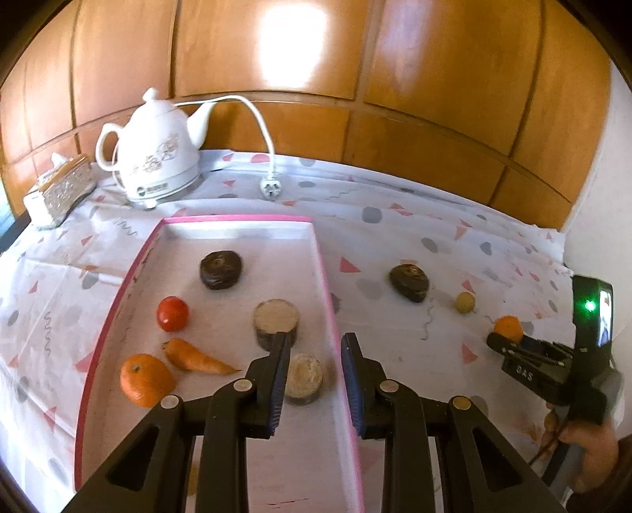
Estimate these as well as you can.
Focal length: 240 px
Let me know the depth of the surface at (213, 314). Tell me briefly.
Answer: Roughly 0.199 metres from the viewpoint.
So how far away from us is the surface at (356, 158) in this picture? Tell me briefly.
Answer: Approximately 0.445 metres.
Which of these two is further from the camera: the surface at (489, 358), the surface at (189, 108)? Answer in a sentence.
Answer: It would be the surface at (189, 108).
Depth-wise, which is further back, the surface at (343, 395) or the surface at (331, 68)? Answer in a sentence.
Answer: The surface at (331, 68) lies farther out.
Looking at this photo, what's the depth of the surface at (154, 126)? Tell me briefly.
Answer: Roughly 0.252 metres from the viewpoint.
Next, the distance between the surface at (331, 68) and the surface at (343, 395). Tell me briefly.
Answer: approx 0.480 metres
